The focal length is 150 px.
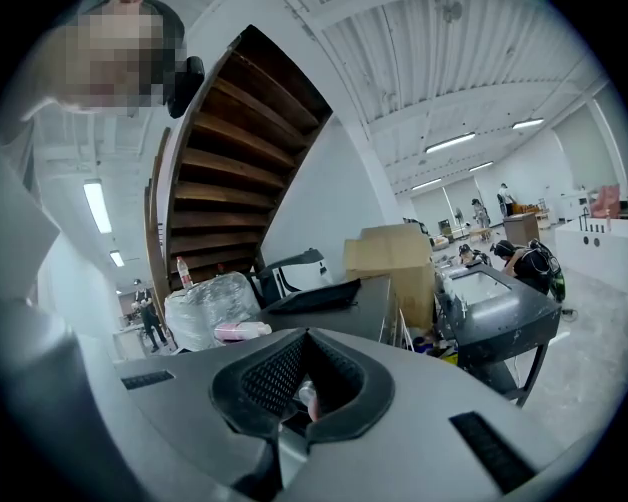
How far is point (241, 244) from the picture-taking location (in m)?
1.83

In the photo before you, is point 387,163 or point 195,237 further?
point 387,163

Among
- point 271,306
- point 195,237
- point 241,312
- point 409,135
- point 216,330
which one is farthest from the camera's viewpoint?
point 409,135

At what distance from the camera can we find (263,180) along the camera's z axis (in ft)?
4.65

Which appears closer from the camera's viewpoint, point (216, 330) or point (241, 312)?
point (216, 330)

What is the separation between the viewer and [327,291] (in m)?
0.65

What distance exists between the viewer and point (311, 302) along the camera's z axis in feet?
1.88

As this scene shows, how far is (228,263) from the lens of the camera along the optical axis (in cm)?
188.1

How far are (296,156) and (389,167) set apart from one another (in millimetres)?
2878

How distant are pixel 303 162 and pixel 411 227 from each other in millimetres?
1359

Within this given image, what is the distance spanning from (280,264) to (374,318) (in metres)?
1.16

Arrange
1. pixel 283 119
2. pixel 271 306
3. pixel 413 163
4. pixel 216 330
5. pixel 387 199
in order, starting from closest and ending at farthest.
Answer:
pixel 216 330, pixel 271 306, pixel 283 119, pixel 387 199, pixel 413 163

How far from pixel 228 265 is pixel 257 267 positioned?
448mm

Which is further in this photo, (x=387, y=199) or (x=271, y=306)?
(x=387, y=199)

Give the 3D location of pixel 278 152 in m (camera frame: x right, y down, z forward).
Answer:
(-0.362, -1.015, 1.371)

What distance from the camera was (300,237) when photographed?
1.83m

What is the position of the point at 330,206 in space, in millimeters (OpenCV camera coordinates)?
(181, -489, 1612)

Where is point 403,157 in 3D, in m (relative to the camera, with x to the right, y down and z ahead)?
(2.092, -2.186, 2.904)

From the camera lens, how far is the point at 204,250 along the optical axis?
145.7 centimetres

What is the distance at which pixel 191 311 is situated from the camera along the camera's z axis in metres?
0.66

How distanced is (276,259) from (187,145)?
5.286 feet

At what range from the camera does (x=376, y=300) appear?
39.7cm

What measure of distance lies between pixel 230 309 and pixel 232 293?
0.10 m
